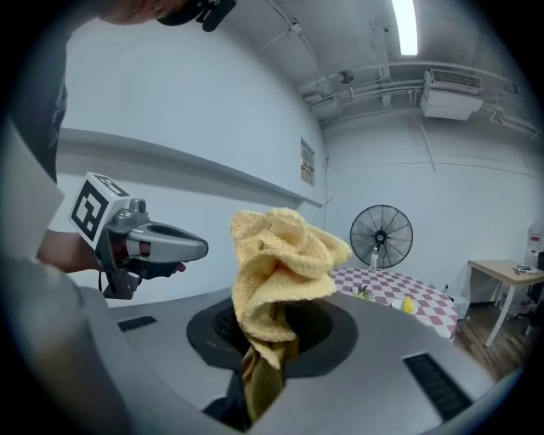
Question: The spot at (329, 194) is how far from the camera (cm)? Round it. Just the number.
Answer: 217

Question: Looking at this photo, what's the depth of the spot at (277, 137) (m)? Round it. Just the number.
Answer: 1.10

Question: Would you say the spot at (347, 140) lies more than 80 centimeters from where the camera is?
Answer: yep

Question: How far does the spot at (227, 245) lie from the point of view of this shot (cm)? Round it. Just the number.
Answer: 91

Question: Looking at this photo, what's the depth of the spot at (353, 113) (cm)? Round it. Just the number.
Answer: 174

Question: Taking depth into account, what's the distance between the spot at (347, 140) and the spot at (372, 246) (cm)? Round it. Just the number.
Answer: 189

